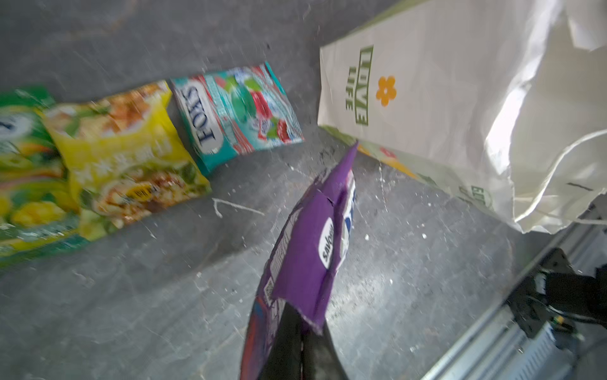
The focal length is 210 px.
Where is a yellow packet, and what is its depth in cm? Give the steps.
Position in the image: (129, 162)
Edge pixels: (99, 100), (146, 215)
Span in the image = sqrt((146 - 99)^2 + (215 - 100)^2) = 124 px
Actual span ≈ 13.0 cm
Depth = focal length * actual span / span in the image = 210 * 13.0 / 124 = 22.0 cm
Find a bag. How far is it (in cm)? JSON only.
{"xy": [426, 78], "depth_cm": 16.6}
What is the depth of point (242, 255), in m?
0.274
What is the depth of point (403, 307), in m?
0.324
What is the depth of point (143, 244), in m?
0.246
